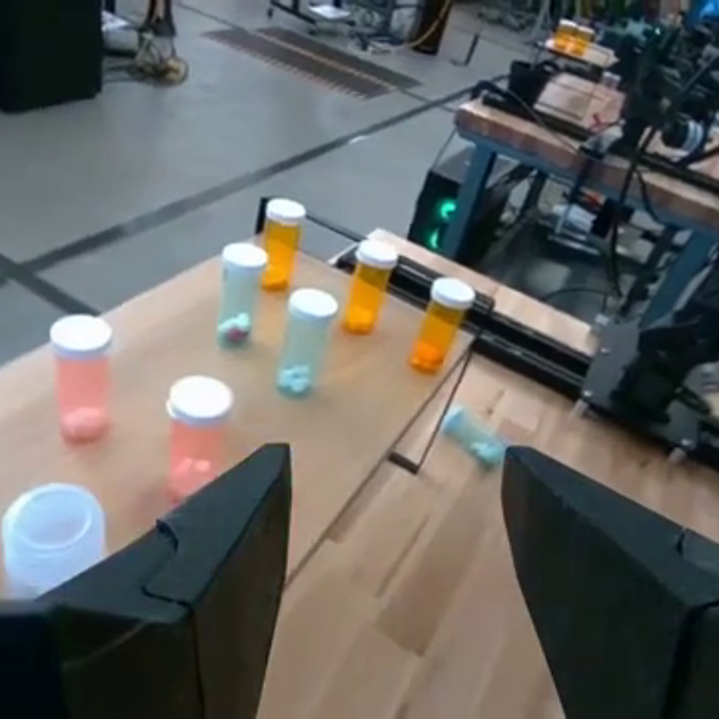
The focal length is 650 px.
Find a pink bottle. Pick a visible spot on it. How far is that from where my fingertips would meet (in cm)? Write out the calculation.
Where the fingertips would meet: pixel (409, 477), depth: about 11.0 cm
Pink bottle: pixel (80, 332), depth: about 29.1 cm
Ahead = object depth - fingertip depth = 29.1 - 11.0 = 18.1 cm
Right of the fingertips: about -13.1 cm
Down from the fingertips: about -3.4 cm
Distance = sqrt(ahead^2 + right^2 + down^2) = sqrt(18.1^2 + (-13.1)^2 + (-3.4)^2) = 22.6 cm
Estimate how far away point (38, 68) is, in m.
3.02
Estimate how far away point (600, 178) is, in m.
1.60
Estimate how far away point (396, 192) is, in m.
3.30
